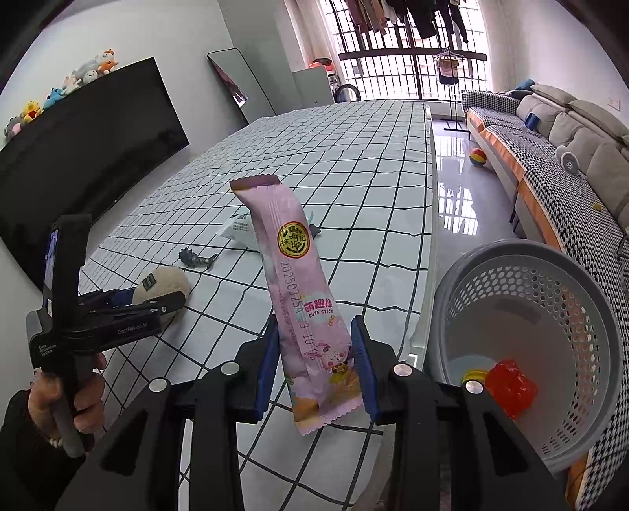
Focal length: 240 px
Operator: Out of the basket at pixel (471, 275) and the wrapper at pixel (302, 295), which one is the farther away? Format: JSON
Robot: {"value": "basket"}
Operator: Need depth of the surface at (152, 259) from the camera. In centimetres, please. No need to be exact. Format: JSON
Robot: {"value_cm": 34}
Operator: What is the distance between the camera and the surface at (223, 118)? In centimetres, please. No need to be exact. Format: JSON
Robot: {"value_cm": 174}
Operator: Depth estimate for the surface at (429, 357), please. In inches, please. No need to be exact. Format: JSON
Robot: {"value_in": 7}
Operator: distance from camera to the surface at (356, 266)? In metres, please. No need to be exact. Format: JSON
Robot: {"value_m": 0.22}
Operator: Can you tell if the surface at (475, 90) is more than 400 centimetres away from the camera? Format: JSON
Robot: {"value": false}
